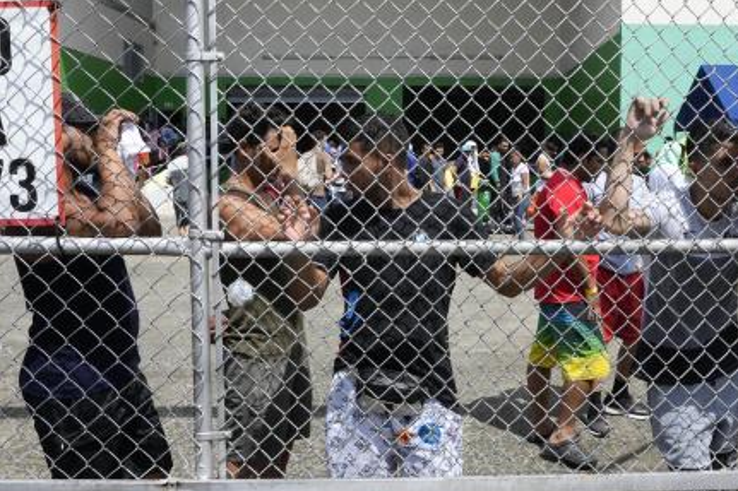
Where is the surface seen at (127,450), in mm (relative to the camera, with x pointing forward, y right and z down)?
(3602, -872, 742)

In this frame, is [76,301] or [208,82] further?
[76,301]

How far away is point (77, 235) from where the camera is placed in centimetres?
339

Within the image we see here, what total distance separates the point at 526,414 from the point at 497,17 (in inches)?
612

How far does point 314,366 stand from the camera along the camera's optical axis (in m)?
7.24

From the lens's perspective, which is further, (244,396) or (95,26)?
(95,26)

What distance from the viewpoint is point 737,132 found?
134 inches

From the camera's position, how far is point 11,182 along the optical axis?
2.83 m

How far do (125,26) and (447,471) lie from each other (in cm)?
2112

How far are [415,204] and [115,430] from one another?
134 cm

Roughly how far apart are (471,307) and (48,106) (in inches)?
284

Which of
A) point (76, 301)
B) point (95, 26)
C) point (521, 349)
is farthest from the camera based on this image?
point (95, 26)

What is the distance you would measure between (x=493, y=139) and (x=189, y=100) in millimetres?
13942

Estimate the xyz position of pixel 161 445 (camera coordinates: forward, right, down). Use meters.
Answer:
(3.65, -0.76, 0.73)

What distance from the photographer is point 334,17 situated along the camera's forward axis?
21.5 meters

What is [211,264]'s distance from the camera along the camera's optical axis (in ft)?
9.39

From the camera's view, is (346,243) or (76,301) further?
(76,301)

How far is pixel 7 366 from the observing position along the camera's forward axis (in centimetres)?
741

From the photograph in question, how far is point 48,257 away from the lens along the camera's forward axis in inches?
129

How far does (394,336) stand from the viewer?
3.41m

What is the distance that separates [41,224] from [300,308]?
117 centimetres

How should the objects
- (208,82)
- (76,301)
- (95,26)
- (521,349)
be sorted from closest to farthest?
(208,82) → (76,301) → (521,349) → (95,26)

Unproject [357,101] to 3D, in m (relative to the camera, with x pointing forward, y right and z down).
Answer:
(3.65, -0.04, -0.54)
